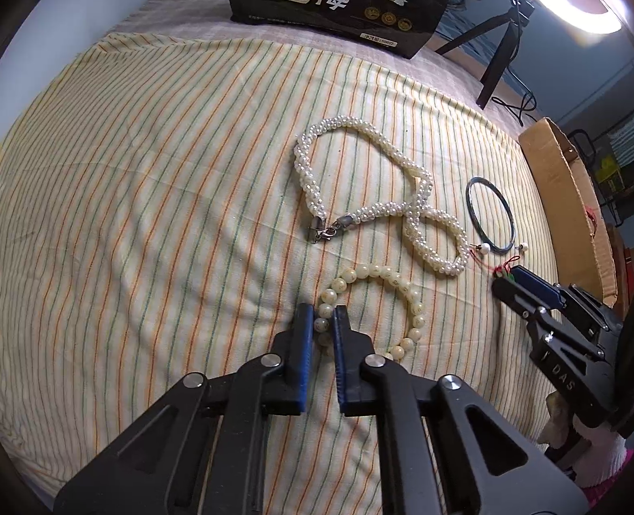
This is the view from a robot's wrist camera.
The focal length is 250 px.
Input: State how much farther from the camera the point at x=242, y=112 is than the point at x=277, y=454. A rough figure will do.
Output: 4 centimetres
Input: what depth is the point at x=509, y=286 at
A rough figure will do.
Output: 14 centimetres
Input: From this vantage point, how far off is the point at x=208, y=304? A rough figure will do.
Output: 11 centimetres
